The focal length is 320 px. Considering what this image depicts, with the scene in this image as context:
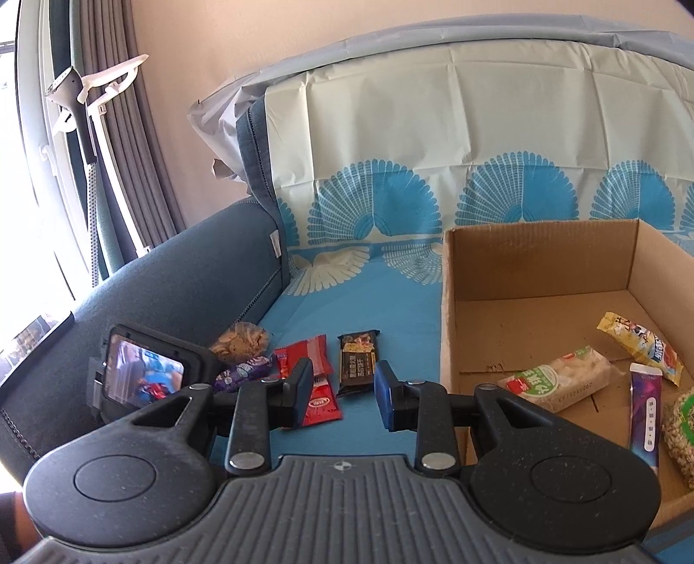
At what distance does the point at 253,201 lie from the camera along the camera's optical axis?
2.238 feet

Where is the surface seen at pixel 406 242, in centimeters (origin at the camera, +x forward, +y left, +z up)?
(61.4, -12.4, 9.1)

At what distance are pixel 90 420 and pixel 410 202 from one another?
0.601m

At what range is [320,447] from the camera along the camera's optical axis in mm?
285

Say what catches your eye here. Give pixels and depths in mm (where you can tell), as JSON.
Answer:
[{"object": "green-labelled bag", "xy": [685, 433]}, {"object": "purple stick", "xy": [646, 416]}, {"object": "yellow packet", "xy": [642, 346]}, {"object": "cardboard box", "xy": [537, 260], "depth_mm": 342}, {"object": "white-green packet", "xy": [559, 381], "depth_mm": 218}]

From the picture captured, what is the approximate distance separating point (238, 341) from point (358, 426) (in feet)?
0.641

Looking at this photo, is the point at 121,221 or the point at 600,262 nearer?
the point at 600,262

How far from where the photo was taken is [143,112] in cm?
79.0

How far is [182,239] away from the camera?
479mm

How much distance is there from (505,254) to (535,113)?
36.9 cm

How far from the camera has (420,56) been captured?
1.656ft

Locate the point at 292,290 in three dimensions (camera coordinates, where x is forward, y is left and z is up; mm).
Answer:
(600, 92, -2)

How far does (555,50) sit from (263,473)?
0.785 meters

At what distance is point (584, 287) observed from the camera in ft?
1.105

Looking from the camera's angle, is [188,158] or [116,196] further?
[188,158]

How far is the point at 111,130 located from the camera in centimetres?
67.4

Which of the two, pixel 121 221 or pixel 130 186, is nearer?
pixel 121 221

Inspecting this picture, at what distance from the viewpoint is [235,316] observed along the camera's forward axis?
0.476 meters
